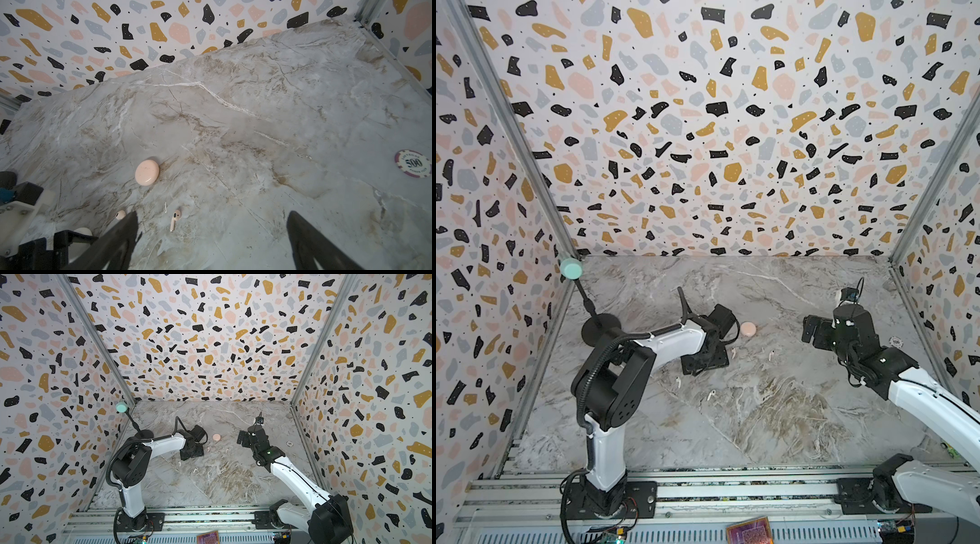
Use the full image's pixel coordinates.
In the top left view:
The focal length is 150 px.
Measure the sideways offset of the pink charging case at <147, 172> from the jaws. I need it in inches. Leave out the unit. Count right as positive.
-5
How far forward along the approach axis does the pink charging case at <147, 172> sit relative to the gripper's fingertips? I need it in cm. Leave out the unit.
18
